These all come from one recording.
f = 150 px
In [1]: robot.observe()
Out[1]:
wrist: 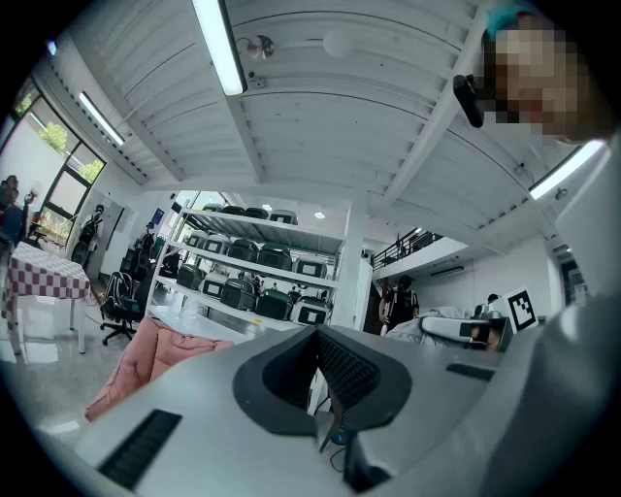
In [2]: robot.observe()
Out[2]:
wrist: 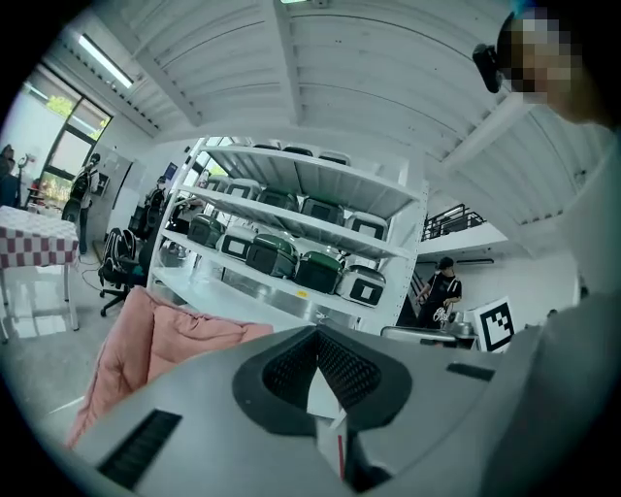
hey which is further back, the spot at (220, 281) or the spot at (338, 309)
spot at (220, 281)
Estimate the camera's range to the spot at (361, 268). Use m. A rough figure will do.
1.0
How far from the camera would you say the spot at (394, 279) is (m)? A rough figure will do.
0.9
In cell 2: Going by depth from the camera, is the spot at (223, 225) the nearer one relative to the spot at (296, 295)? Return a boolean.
False
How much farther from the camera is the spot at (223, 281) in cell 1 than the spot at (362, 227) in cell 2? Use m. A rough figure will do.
0.3
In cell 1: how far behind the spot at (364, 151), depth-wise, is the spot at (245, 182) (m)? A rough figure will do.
0.7
